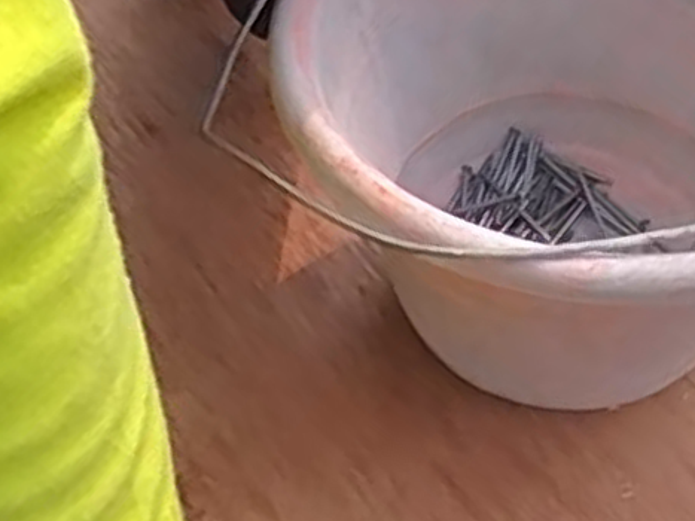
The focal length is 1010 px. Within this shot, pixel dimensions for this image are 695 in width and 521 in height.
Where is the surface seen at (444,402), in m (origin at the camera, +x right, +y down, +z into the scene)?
(0.044, 0.062, 0.451)

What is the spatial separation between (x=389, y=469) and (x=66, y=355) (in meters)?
0.214

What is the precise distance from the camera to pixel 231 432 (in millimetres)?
452

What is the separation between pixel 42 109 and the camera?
8.87 inches

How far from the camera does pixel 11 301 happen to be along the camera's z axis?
0.234 metres

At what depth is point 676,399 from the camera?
0.446 metres

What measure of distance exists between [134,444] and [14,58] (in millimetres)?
113

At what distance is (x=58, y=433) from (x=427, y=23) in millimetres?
268

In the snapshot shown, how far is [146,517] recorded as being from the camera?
294mm

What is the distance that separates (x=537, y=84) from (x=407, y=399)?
0.173 meters

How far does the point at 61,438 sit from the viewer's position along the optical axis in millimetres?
256

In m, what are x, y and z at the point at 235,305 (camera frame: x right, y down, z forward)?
(-0.051, 0.021, 0.500)

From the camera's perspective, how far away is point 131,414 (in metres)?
0.279

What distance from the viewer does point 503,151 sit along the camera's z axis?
52.7cm

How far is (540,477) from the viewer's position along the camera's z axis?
430 millimetres

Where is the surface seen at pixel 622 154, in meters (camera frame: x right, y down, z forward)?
(0.146, -0.056, 0.517)
